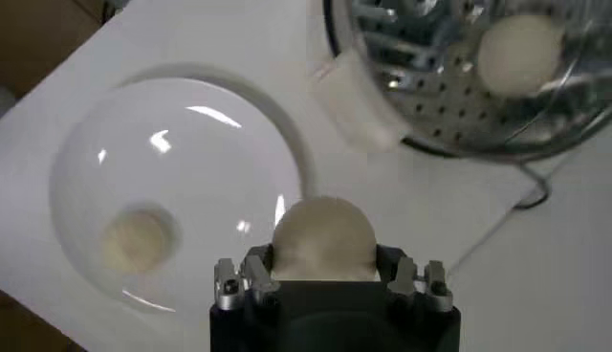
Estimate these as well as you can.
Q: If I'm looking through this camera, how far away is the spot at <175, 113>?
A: 40.7 cm.
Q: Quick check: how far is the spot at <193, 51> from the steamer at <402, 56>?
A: 26.8 cm.
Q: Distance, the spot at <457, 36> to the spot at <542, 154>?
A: 13.8 cm.
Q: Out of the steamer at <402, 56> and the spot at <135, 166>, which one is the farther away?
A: The spot at <135, 166>.
